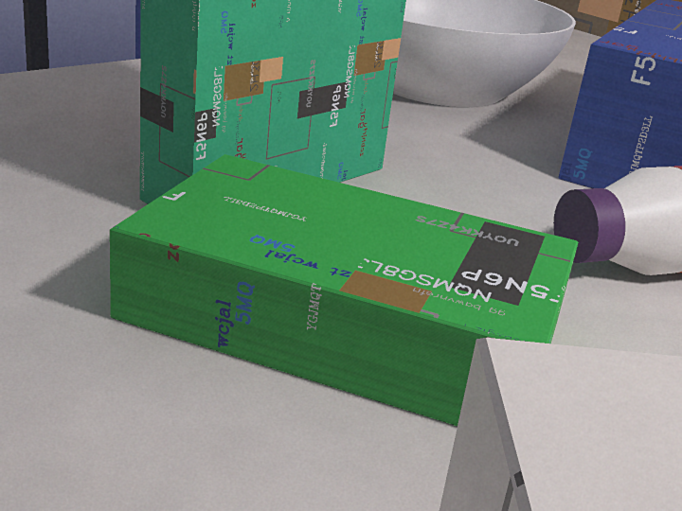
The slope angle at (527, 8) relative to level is 78°.
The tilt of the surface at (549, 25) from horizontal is 72°.
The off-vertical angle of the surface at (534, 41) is 8°.
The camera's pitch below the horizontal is 27°.
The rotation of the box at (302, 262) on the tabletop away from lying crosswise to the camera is 20°.
